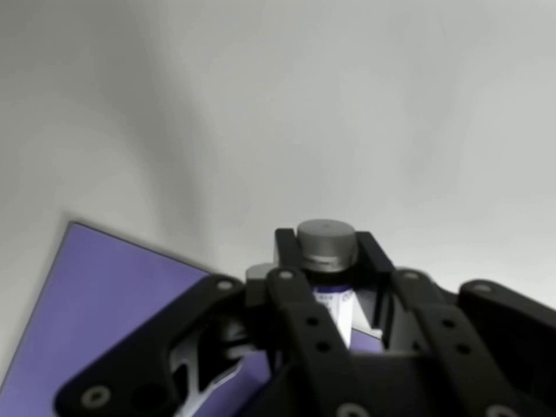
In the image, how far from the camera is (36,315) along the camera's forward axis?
0.759 feet

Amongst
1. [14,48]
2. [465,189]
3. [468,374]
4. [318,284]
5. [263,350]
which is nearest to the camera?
[468,374]

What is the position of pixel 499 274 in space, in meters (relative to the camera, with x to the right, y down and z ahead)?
(0.149, 0.045, 0.298)

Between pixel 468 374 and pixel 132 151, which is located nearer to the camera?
pixel 468 374

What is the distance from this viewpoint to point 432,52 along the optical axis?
27.0 cm

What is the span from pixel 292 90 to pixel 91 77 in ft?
0.37

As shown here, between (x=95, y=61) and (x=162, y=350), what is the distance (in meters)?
0.19

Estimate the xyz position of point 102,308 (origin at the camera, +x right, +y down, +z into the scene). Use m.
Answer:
(-0.102, 0.058, 0.239)

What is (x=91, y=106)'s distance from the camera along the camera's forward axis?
0.747 feet

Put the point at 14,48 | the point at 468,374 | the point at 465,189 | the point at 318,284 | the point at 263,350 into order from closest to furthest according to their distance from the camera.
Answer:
1. the point at 468,374
2. the point at 263,350
3. the point at 318,284
4. the point at 14,48
5. the point at 465,189

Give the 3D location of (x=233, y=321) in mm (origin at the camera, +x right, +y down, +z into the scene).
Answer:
(-12, 31, 115)

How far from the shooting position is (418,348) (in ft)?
0.33

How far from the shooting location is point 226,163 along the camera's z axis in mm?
248

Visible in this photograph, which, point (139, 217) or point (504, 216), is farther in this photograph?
point (504, 216)

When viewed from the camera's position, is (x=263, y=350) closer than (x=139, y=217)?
Yes

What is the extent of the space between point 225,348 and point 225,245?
0.447ft

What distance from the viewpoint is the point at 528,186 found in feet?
0.97

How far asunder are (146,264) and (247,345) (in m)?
0.14

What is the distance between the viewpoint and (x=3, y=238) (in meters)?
0.22

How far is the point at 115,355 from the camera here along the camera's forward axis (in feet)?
0.29

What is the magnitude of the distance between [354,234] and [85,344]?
175mm

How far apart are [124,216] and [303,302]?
0.16 m

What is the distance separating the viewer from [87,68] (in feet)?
0.74
